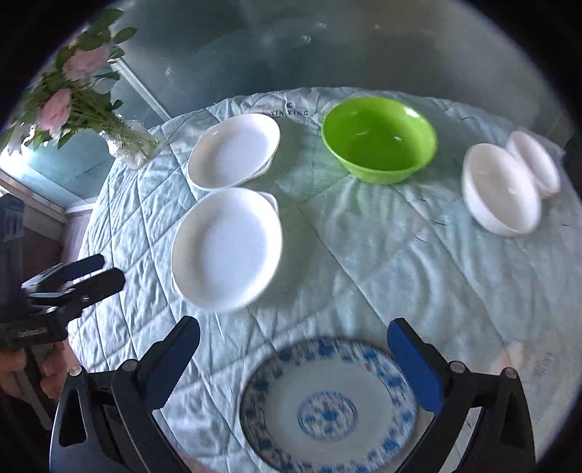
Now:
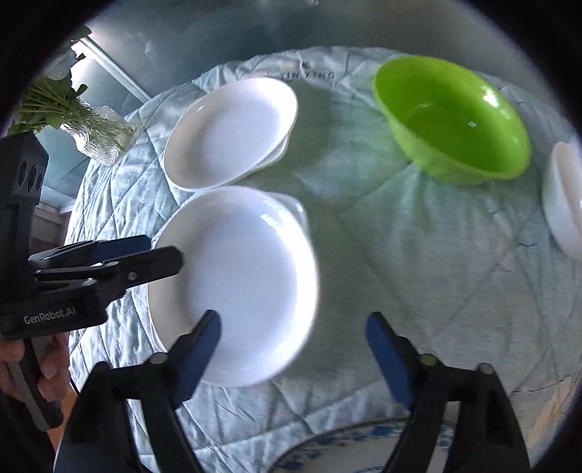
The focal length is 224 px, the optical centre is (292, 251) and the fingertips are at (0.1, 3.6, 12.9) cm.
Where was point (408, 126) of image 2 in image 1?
[341, 155]
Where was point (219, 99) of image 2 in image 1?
[227, 128]
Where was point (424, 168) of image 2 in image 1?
[358, 176]
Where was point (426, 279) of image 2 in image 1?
[354, 245]
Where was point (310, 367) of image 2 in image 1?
[277, 302]
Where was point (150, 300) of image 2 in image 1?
[173, 263]
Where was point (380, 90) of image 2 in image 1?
[325, 130]
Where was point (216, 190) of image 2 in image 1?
[223, 191]
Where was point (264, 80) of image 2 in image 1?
[259, 116]
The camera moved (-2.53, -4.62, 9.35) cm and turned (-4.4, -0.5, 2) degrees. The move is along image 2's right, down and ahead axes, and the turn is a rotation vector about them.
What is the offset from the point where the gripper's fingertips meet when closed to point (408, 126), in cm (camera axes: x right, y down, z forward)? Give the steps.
Match in image 1: (341, 155)
Lens distortion: too large to triangulate
Depth by eye ≈ 14.5 cm
Right of the camera ≈ 9.5 cm
Down from the camera ≈ -10.3 cm
Offset = (right, down, depth) - fingertips = (9.5, -10.3, 14.5) - (0.1, 3.6, 12.9) = (9.4, -13.9, 1.6) cm
Between the fingers? no
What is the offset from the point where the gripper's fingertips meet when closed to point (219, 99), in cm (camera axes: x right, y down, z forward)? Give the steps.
Match in image 1: (227, 128)
Lens distortion: too large to triangulate
Depth by eye ≈ 21.0 cm
Right of the camera ≈ -8.7 cm
Down from the camera ≈ -18.0 cm
Offset = (right, down, depth) - fingertips = (-8.7, -18.0, 21.0) - (0.1, 3.6, 12.9) = (-8.8, -21.6, 8.1) cm
Between the fingers? no
